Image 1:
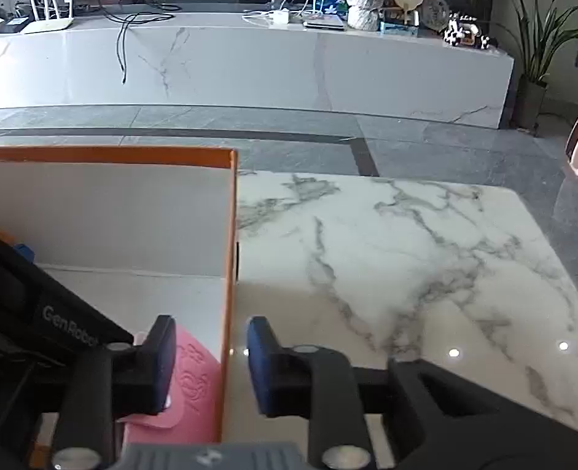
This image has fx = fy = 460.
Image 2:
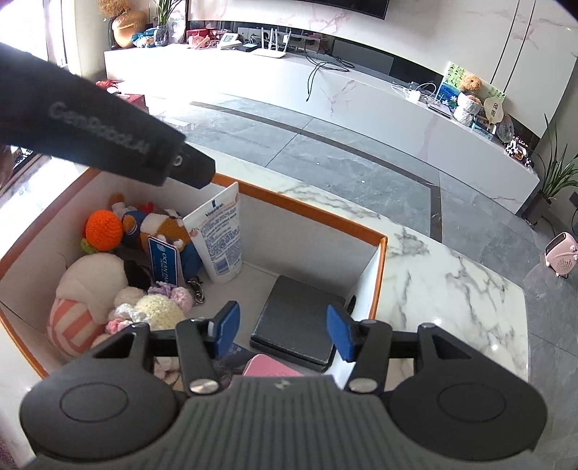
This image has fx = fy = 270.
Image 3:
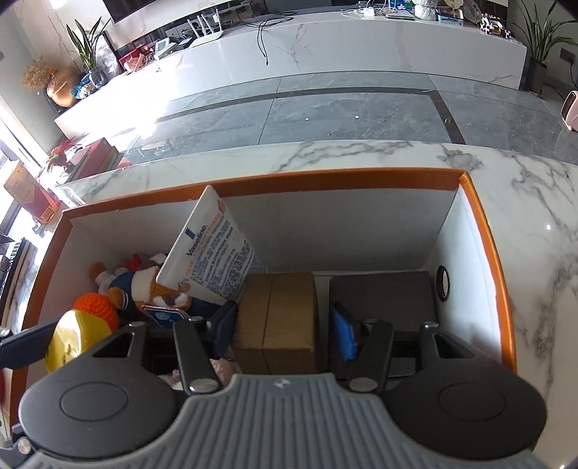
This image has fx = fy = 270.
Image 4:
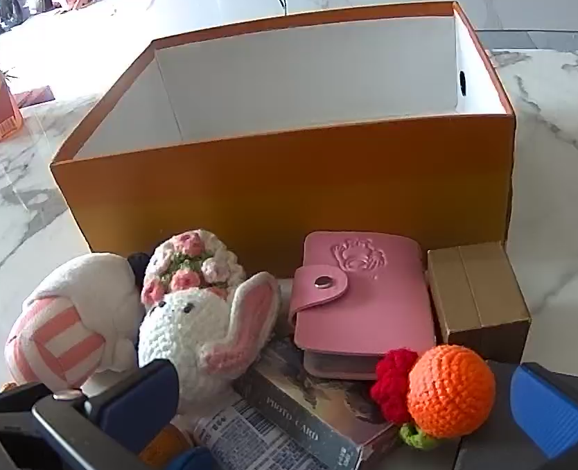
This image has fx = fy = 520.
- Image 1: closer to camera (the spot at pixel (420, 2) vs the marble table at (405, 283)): the marble table at (405, 283)
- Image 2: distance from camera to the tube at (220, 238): 25 cm
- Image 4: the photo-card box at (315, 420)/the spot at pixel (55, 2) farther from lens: the spot at pixel (55, 2)
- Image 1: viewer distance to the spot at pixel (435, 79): 164 cm
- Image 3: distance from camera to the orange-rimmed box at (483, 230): 10 cm
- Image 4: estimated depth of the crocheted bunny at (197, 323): 26 cm
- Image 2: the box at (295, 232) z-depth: 25 cm
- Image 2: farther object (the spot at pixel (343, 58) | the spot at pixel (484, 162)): the spot at pixel (343, 58)
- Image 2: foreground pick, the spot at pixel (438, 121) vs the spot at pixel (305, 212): the spot at pixel (305, 212)
